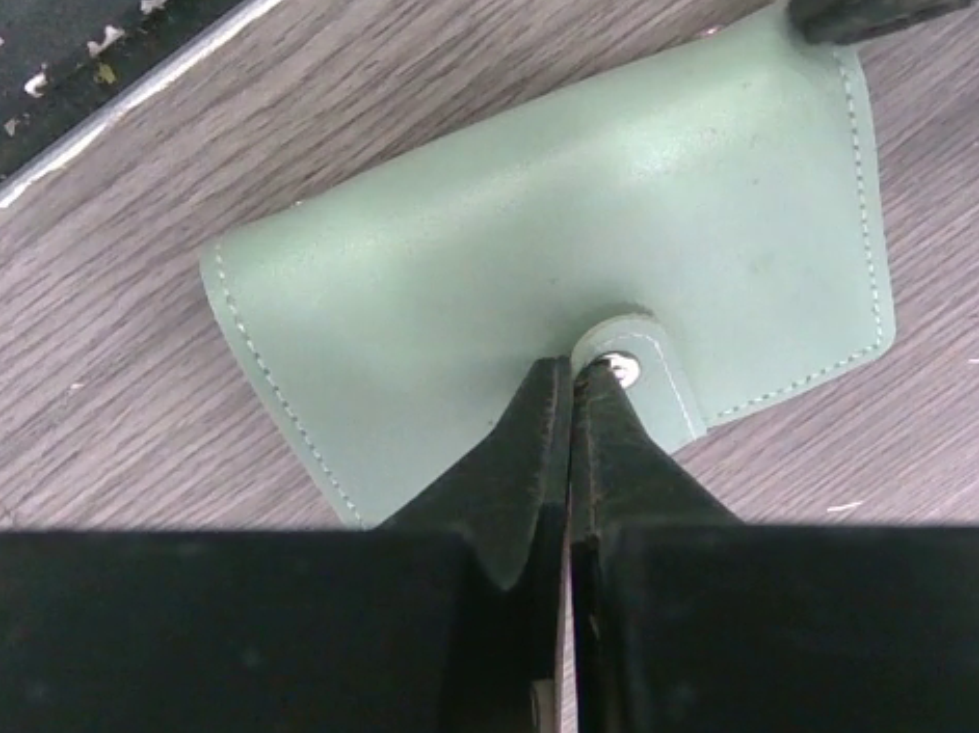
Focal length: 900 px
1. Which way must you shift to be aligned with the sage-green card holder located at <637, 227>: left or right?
right
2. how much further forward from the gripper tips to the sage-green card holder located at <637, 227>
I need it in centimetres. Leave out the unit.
1.4
